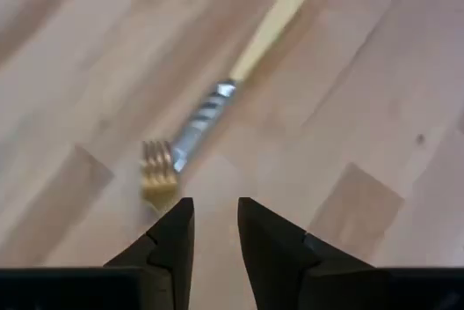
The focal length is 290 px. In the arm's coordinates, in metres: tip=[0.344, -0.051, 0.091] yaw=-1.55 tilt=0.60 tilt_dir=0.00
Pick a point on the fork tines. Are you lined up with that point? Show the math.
Fork tines: at (159, 172)
Going straight down, the gripper lands at: (203, 222)
Error right in the image ≈ -0.031 m
Error up in the image ≈ 0.035 m
Image right, in the arm's axes = (cos(yaw), sin(yaw)) = (cos(-1.55), sin(-1.55)) = (0.021, -1.000)
Image up, in the arm's axes = (-sin(yaw), cos(yaw)) = (1.000, 0.021)
Move = error right × image right + error up × image up = -0.031 × (0.021, -1.000) + 0.035 × (1.000, 0.021) = (0.034, 0.032) m
New position = tip + move = (0.344, -0.051) + (0.034, 0.032) = (0.378, -0.019) m
Length of the move = √(0.034² + 0.032²) = 0.047 m
Lined up (within 0.02 m)? 0.047 ≥ 0.02, so no
